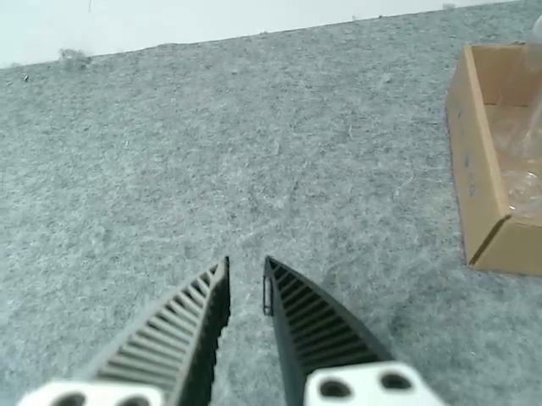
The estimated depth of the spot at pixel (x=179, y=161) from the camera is 12.8 in.
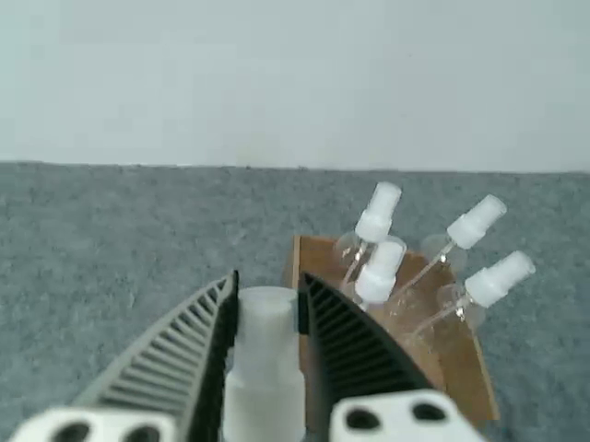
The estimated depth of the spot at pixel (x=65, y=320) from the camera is 13.2 in.
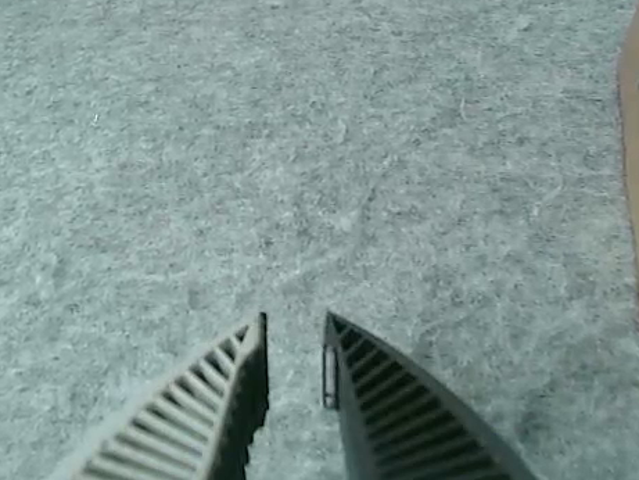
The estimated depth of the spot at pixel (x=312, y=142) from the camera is 12.7 in.
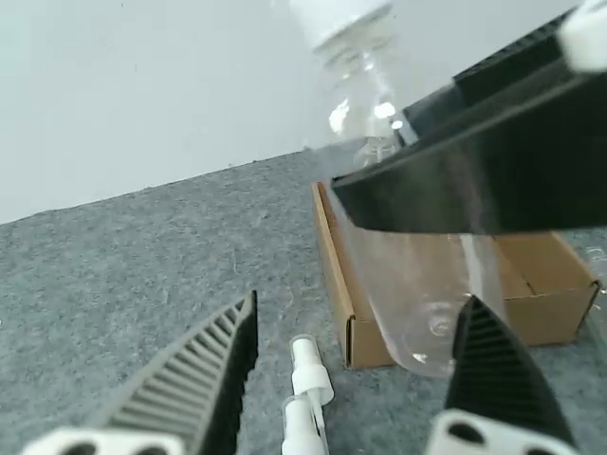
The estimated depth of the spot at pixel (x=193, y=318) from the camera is 11.5 in.
